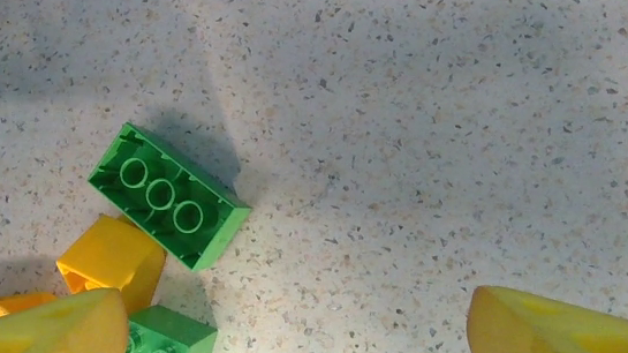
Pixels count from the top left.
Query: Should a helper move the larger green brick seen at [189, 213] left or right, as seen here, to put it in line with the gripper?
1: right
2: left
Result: 1
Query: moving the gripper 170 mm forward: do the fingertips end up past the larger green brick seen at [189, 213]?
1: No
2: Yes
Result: 2
